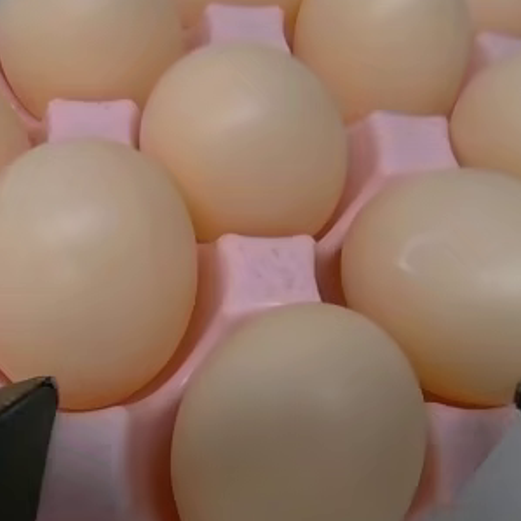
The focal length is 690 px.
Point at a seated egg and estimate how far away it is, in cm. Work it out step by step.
Pixel: (297, 445)
Edges: (177, 410), (416, 489)
Size in the image = sqrt((416 - 177)^2 + (489 - 410)^2) = 252 px
Real size ≈ 3.6 cm
Distance = focal length * real size / size in the image = 690 * 3.6 / 252 = 9.9 cm
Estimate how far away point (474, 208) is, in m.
0.11
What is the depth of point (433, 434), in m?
0.11
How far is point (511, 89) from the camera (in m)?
0.13
